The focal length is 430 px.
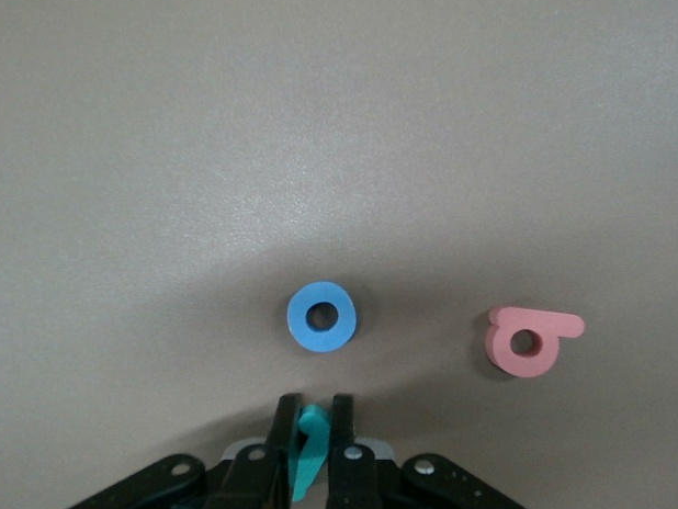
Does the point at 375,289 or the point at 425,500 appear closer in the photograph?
the point at 425,500

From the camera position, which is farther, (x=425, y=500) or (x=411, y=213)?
(x=411, y=213)

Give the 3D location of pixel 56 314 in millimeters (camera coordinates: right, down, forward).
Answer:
(-105, 22, 157)

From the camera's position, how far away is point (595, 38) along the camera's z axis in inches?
6.31

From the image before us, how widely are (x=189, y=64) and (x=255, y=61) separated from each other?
0.024m

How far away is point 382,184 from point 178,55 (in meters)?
0.089

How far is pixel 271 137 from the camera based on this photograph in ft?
0.517

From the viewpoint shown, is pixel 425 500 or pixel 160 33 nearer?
pixel 425 500

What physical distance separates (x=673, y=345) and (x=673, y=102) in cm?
9.4

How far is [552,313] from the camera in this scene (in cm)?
15.7

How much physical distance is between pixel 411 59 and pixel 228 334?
12.3 centimetres

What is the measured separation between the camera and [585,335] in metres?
0.162

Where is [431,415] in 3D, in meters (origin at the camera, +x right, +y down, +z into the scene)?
(0.035, 0.062, 0.161)

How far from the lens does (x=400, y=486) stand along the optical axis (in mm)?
109

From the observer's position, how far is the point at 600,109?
161 millimetres

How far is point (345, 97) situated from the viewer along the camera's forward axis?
0.158 meters

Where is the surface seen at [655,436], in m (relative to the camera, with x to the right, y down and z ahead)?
(0.124, 0.071, 0.164)

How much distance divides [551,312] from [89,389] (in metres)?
0.177

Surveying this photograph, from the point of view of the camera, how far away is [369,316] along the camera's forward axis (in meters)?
0.160

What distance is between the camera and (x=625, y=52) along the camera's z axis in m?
0.161

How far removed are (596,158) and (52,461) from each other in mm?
236
